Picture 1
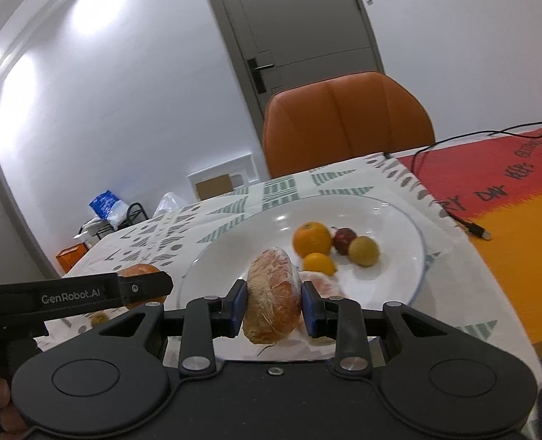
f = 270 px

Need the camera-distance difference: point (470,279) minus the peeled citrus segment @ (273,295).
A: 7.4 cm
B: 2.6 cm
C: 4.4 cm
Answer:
C
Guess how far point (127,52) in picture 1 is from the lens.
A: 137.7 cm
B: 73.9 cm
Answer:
A
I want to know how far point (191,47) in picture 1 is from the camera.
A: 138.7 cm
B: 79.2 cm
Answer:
A
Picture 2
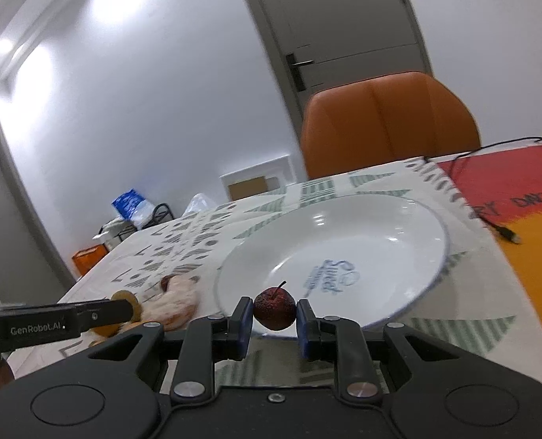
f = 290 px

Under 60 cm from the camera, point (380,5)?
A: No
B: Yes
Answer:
A
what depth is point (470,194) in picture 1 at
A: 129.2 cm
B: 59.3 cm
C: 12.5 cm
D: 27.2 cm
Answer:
D
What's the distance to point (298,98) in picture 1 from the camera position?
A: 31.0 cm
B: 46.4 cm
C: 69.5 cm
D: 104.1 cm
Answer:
C
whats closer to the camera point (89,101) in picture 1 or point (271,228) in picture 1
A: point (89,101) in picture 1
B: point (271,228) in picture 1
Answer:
B
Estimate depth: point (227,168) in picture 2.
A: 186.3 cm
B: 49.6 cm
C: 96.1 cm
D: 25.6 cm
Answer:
A
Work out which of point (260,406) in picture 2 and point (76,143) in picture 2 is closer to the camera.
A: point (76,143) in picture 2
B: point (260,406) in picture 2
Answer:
B
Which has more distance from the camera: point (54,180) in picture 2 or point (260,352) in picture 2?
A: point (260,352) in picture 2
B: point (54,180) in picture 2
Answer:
B
